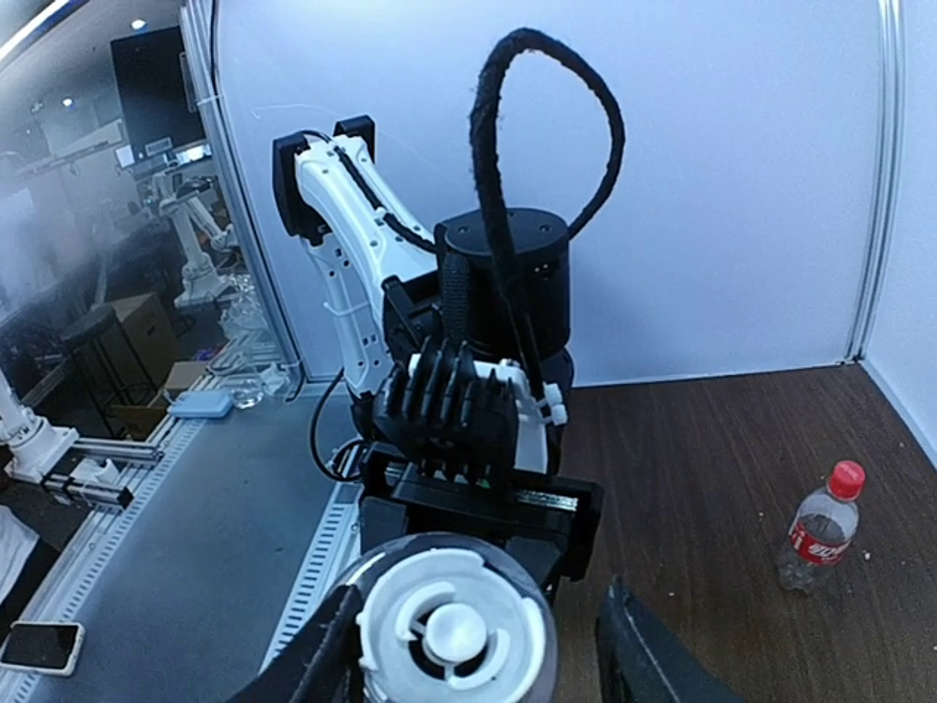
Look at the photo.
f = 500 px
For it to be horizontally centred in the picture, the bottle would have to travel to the left.
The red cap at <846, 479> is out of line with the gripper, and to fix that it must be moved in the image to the left.
